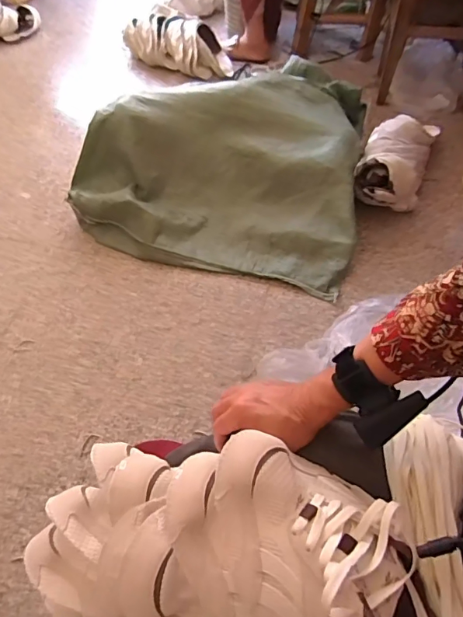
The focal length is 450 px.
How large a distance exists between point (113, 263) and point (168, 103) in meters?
0.46

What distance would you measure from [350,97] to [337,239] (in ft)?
1.83

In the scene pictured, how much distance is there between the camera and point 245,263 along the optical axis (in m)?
1.17

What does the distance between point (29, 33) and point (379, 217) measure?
1708mm

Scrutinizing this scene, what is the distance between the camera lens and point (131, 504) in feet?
1.29

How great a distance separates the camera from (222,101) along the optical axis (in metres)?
1.22

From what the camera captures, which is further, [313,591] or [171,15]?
[171,15]

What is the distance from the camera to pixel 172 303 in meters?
1.11

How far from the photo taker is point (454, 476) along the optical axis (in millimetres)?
437

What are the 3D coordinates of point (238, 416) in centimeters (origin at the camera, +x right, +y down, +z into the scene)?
(0.7, 11.0, 46.2)

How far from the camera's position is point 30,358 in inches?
40.85

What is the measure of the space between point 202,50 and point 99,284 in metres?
1.05

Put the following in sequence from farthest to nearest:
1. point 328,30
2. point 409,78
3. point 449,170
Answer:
1. point 328,30
2. point 409,78
3. point 449,170

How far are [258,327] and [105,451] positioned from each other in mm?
645

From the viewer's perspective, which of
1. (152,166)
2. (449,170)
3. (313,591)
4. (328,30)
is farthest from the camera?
(328,30)

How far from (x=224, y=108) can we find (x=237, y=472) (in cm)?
107.5

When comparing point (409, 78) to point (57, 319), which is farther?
point (409, 78)

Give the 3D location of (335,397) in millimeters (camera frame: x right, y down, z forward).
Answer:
(99, 84, 428)

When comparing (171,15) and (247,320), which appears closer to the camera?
(247,320)

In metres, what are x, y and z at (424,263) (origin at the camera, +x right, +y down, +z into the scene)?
(0.495, -0.117, 1.164)

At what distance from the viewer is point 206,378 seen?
100.3 centimetres

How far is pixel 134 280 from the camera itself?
3.800ft

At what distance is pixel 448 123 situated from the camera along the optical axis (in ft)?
4.84
